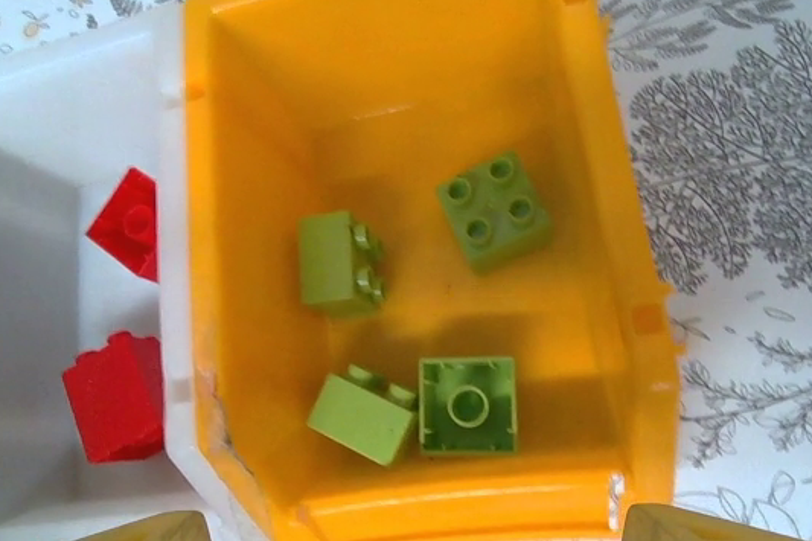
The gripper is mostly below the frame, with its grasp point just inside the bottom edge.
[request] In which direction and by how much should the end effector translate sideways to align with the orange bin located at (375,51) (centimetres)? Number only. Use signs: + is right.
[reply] -1.2
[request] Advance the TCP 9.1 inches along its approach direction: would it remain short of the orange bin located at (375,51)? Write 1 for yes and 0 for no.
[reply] 0
